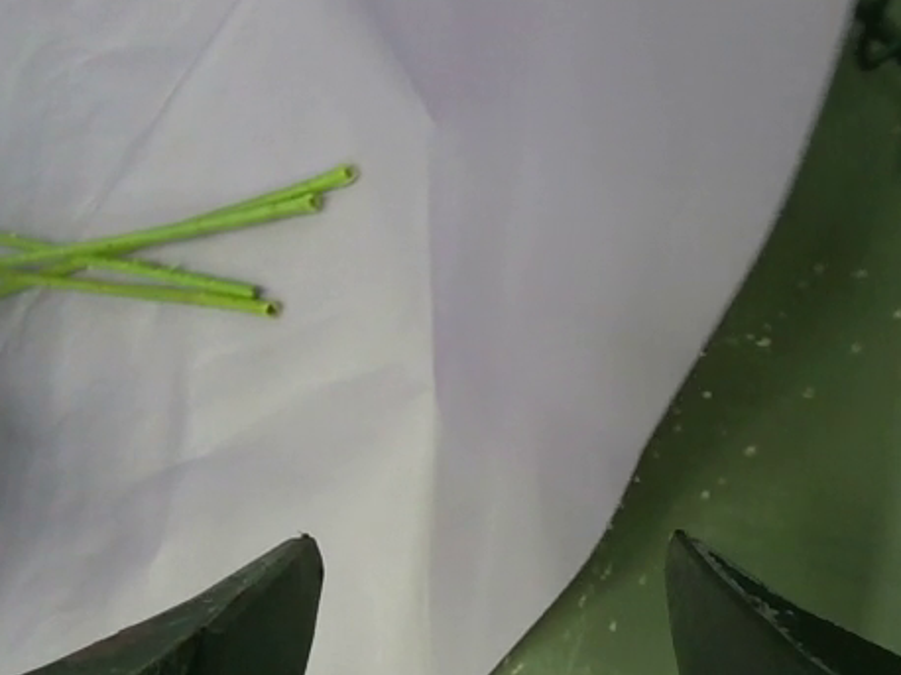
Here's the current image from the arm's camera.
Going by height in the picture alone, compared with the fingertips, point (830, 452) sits higher.
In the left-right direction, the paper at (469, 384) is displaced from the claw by 0.9 centimetres left.
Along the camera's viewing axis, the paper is 24.4 centimetres out.
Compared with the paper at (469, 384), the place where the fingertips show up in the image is lower.
